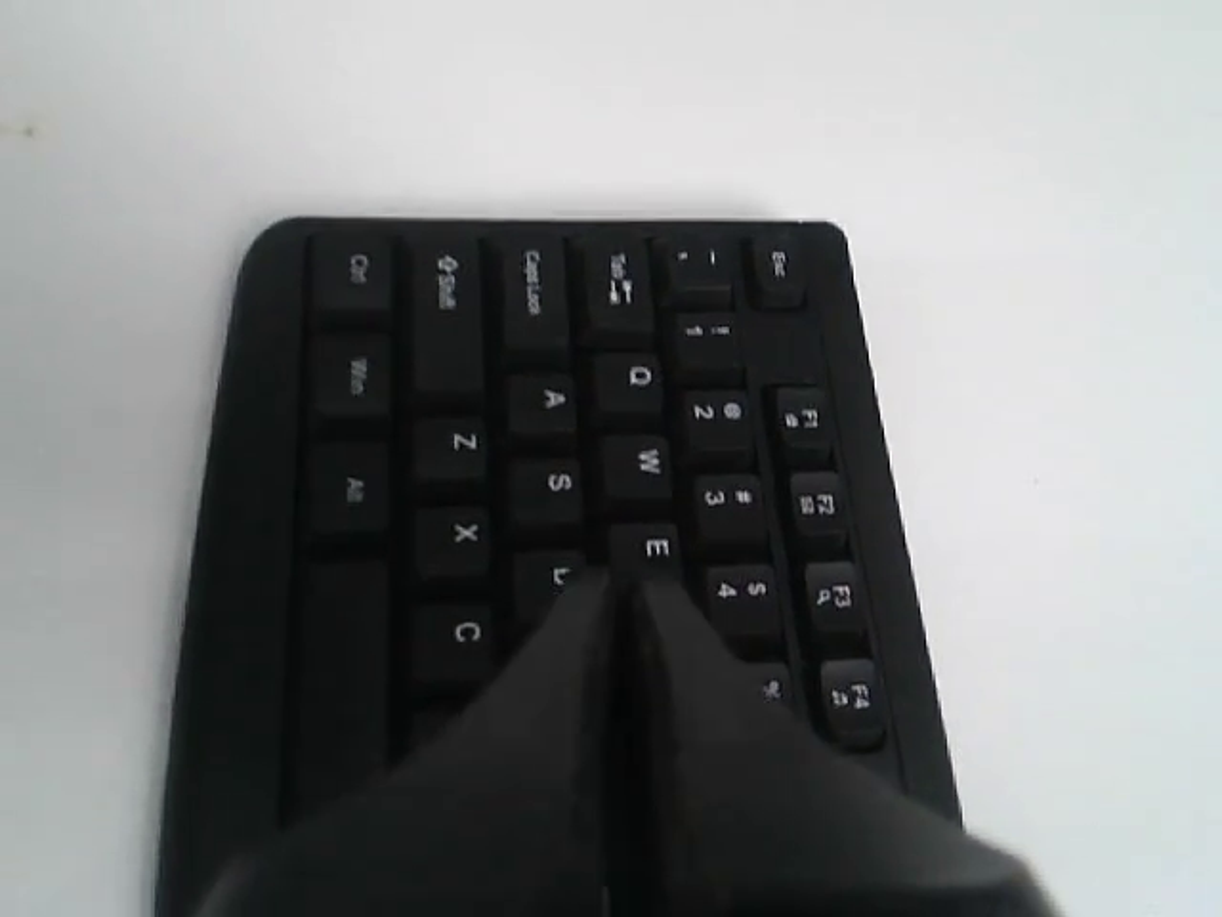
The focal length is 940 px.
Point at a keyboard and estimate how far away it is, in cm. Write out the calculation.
Position in the image: (472, 411)
Endpoints: (191, 574), (892, 485)
Apparent size = √((892 - 191)² + (574 - 485)²) = 707 px
True size ≈ 14.3 cm
Distance from the camera = focal length × true size / apparent size = 940 × 14.3 / 707 = 19.0 cm
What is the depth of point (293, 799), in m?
0.165
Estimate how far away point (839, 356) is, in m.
0.213
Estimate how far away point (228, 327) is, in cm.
21.4
